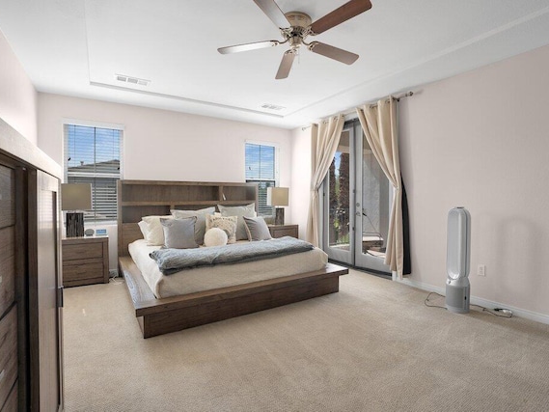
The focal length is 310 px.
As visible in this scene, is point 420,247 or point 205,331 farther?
point 420,247

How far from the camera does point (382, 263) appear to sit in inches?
184

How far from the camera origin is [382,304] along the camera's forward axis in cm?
343

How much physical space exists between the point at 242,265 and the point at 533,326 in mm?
2819

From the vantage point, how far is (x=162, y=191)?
5.04 m

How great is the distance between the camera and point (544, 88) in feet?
9.51

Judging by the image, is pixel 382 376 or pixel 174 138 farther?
pixel 174 138

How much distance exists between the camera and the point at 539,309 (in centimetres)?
296

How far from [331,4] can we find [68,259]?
13.6 feet

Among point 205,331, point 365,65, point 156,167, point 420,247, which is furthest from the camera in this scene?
point 156,167

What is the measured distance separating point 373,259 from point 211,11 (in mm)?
3938

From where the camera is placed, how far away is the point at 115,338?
2633 mm

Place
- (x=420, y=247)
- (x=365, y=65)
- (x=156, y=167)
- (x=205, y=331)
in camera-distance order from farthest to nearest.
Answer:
(x=156, y=167) > (x=420, y=247) > (x=365, y=65) > (x=205, y=331)

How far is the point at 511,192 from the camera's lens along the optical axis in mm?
3143

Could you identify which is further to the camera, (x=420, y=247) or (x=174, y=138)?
(x=174, y=138)

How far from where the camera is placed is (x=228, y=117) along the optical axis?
5.50 meters

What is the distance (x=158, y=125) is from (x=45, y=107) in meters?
1.47

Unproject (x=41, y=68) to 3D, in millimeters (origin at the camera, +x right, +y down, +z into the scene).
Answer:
(-2596, -1540, 3464)

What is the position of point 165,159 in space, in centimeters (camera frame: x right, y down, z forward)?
(-179, -76, 506)

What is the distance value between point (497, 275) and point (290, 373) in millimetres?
2586

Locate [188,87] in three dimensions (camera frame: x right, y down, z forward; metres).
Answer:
(-1.15, -1.59, 4.13)

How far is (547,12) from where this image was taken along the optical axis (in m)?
2.38

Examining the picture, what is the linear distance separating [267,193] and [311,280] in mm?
2512
